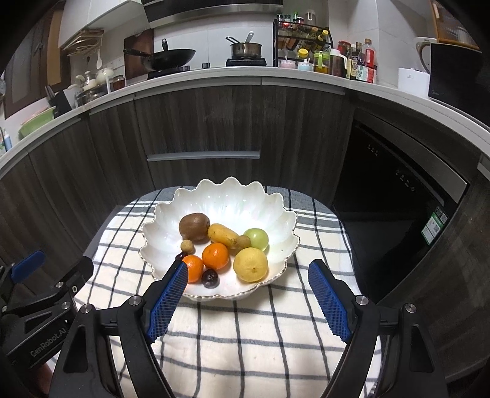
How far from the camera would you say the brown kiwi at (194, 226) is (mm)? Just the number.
338

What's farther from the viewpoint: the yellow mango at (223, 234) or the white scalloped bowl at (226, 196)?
white scalloped bowl

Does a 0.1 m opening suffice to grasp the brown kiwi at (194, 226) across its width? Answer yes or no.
Yes.

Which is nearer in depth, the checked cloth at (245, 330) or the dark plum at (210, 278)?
checked cloth

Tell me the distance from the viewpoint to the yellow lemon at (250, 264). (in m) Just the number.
0.264

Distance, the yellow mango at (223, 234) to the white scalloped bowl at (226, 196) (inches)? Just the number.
5.1

